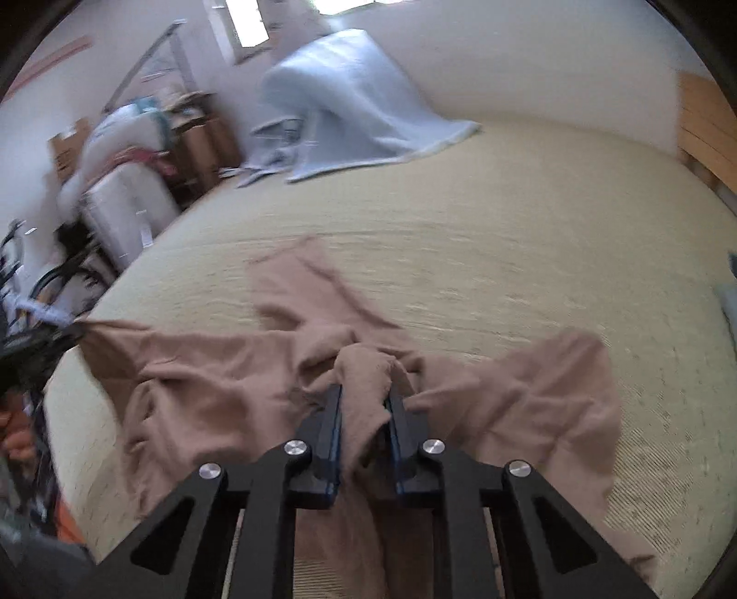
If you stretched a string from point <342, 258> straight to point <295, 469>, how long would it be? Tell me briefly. Somewhere around 317mm.
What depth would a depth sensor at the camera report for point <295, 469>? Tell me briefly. Somewhere near 73mm.
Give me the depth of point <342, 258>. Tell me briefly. Close to 366mm.
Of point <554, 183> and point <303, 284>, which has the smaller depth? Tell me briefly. point <303, 284>
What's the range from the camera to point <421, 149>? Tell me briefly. About 589mm.
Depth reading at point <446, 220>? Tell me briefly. Estimated at 371mm.
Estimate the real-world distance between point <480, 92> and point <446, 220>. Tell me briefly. I get 821mm.
